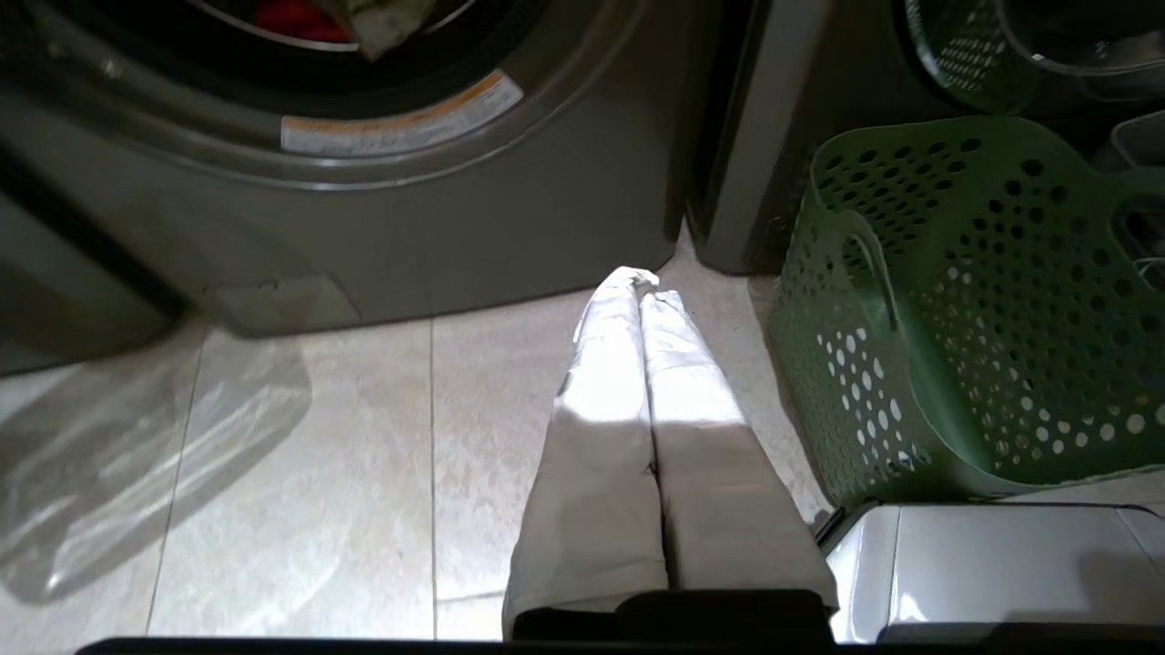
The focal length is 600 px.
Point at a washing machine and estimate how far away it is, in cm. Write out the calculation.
Location: (341, 189)
Edge pixels: (35, 167), (690, 167)
Size in pixels = 690 − 35 = 655 px
Real size ≈ 65.1 cm
Depth = focal length × real size / size in pixels = 600 × 65.1 / 655 = 59.6 cm
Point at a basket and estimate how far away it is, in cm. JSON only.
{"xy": [968, 317], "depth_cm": 74.4}
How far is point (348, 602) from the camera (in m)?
0.70
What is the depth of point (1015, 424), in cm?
68.4
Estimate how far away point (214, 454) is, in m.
0.79
